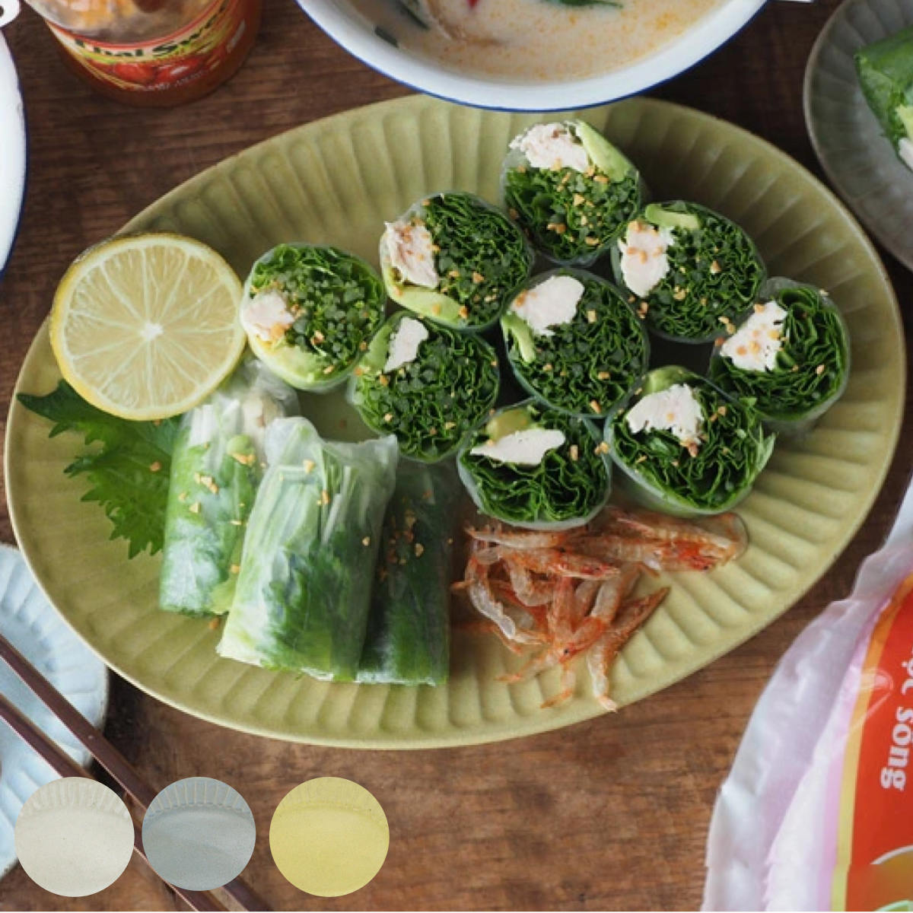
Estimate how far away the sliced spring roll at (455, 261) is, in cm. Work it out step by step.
Opposite edges: (379, 261), (533, 261)
Physical size ≈ 4.9 cm
Size in the image = 533 - 379 = 154 px
Focal length ≈ 1830 px
Distance = focal length · physical size / size in the image = 1830 · 4.9 / 154 = 58.2 cm
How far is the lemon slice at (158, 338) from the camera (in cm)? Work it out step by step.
Opposite edges: (48, 334), (245, 334)
Physical size ≈ 6.3 cm
Size in the image = 245 - 48 = 197 px
Distance = focal length · physical size / size in the image = 1830 · 6.3 / 197 = 58.5 cm
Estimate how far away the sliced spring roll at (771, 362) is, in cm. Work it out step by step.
Opposite edges: (825, 292), (735, 399)
Physical size ≈ 4.4 cm
Size in the image = √((825 - 735)² + (399 - 292)²) = 140 px
Distance = focal length · physical size / size in the image = 1830 · 4.4 / 140 = 57.5 cm
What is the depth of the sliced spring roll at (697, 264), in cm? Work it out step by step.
Opposite edges: (612, 271), (765, 271)
Physical size ≈ 4.8 cm
Size in the image = 765 - 612 = 153 px
Distance = focal length · physical size / size in the image = 1830 · 4.8 / 153 = 57.4 cm
